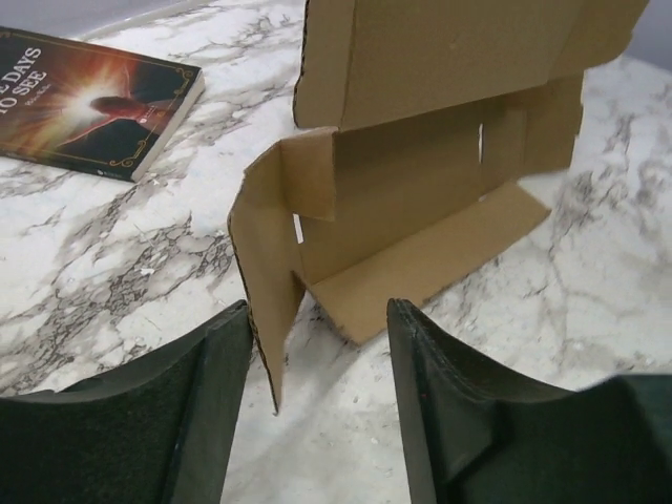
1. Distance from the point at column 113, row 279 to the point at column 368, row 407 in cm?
Around 18.0 centimeters
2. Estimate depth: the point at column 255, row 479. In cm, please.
Around 20.4 centimeters
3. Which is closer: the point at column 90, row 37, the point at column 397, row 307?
The point at column 397, row 307
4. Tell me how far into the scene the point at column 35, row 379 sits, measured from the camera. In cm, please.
Around 22.3 centimeters
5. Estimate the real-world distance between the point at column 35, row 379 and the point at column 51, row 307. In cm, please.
Around 4.6 centimeters
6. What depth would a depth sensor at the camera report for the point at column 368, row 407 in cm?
Around 23.2 centimeters
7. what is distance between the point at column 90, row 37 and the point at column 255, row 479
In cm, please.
Around 49.1 centimeters
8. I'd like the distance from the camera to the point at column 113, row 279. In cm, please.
Around 26.5 centimeters
